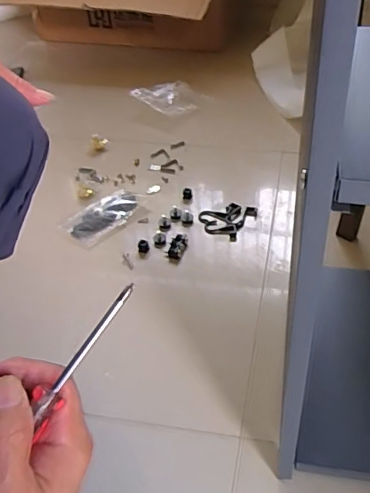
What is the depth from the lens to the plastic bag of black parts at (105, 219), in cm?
81.3
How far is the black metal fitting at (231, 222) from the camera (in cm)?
80.3
